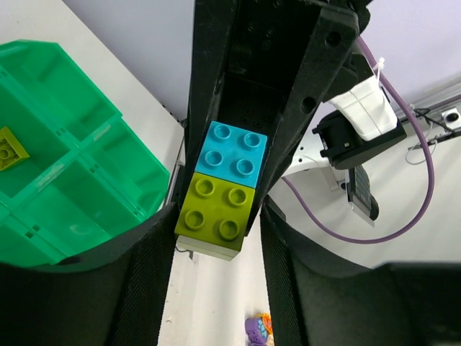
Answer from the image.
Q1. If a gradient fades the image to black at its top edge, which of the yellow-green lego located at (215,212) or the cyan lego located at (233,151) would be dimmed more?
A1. The cyan lego.

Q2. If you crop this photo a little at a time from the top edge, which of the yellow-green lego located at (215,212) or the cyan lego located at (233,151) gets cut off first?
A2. The cyan lego.

